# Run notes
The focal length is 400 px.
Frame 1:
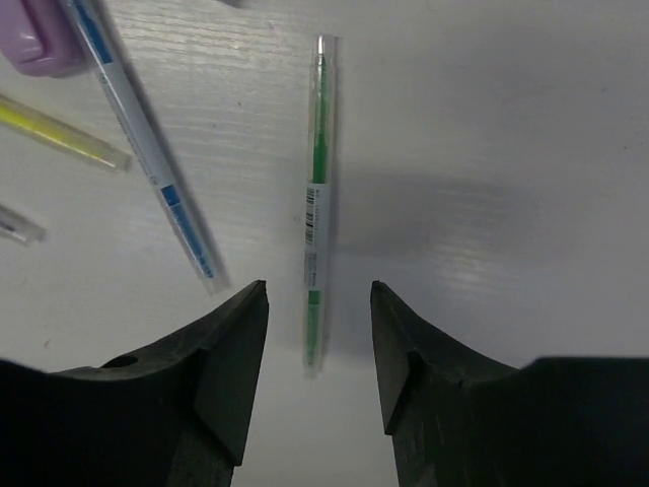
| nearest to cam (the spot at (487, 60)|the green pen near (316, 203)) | the spot at (487, 60) |
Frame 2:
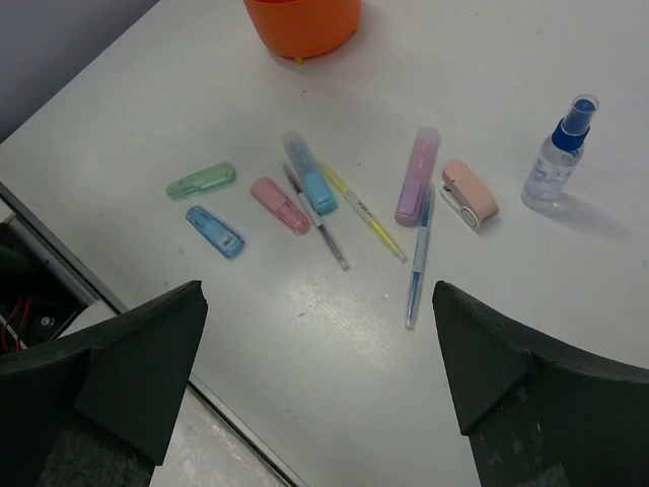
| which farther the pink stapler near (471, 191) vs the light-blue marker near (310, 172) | the light-blue marker |
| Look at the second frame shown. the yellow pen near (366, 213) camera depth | 16 in |
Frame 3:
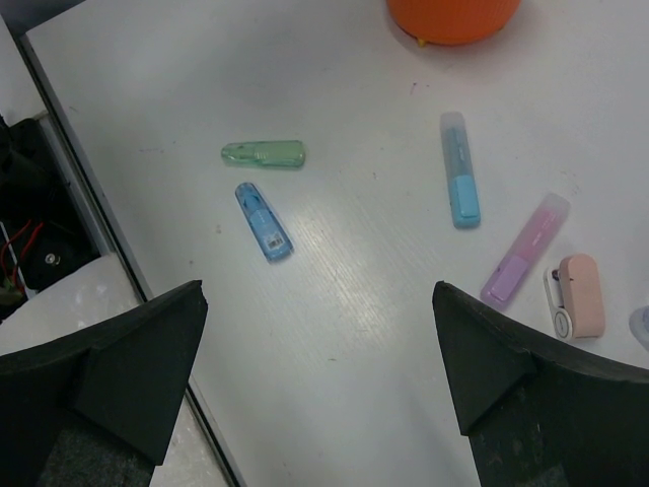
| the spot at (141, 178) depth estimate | 16 in |
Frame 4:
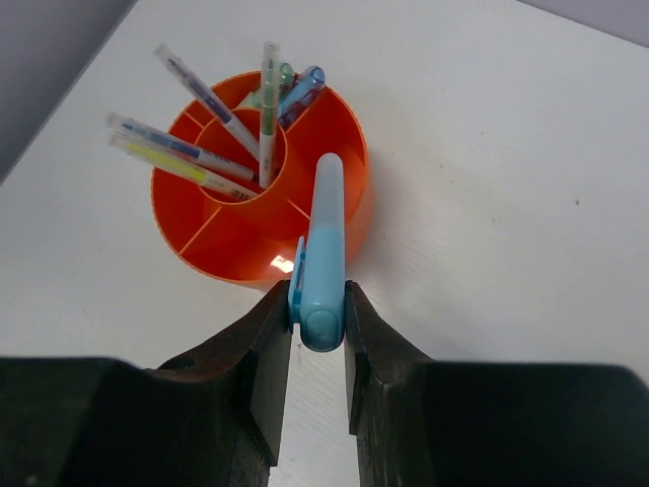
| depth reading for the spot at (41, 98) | 18 in |
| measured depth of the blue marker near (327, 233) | 6 in |
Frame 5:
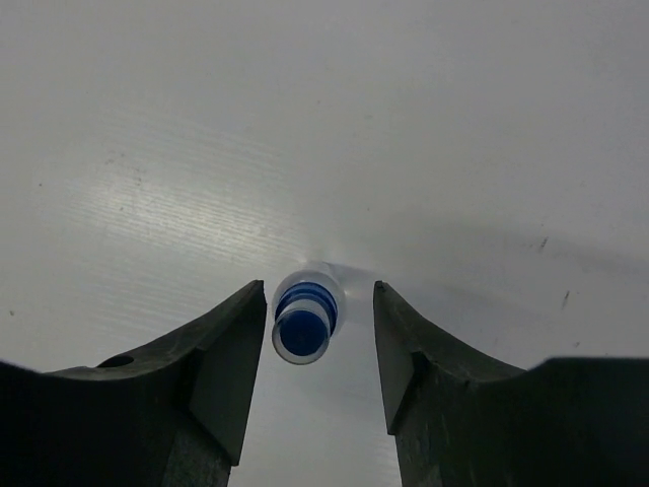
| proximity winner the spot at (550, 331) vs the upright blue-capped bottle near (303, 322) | the upright blue-capped bottle near (303, 322) |
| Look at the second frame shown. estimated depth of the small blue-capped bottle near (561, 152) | 12 in |
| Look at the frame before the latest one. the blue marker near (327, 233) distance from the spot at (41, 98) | 18 in |
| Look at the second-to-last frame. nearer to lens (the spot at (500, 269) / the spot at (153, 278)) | the spot at (500, 269) |
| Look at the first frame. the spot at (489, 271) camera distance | 7 in |
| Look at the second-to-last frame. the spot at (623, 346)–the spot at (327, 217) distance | 10 in |
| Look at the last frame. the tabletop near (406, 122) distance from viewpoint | 10 in |
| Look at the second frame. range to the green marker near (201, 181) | 19 in |
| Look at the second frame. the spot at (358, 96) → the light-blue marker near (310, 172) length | 5 in |
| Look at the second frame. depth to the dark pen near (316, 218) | 17 in |
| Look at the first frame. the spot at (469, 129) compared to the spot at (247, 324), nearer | the spot at (247, 324) |
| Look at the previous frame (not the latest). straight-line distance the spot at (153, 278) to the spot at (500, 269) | 12 in |
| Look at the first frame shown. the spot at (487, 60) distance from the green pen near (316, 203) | 3 in |
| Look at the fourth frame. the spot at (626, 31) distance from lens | 13 in |
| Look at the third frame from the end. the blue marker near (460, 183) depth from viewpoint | 14 in |
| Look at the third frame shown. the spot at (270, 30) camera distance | 18 in |
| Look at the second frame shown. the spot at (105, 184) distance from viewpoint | 20 in |
